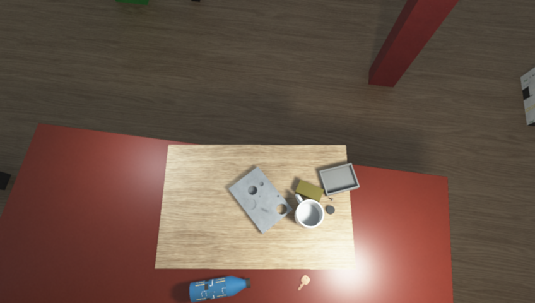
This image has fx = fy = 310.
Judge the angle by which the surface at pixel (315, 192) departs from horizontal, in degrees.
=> roughly 0 deg
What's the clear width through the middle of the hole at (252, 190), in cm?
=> roughly 3 centimeters
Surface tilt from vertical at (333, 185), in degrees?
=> roughly 90 deg
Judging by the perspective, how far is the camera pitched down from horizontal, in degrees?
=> roughly 72 deg
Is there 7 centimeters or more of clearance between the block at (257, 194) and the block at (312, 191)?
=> no
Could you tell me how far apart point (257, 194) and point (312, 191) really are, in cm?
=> roughly 20 centimeters
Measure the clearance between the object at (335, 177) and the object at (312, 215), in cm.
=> roughly 5 centimeters
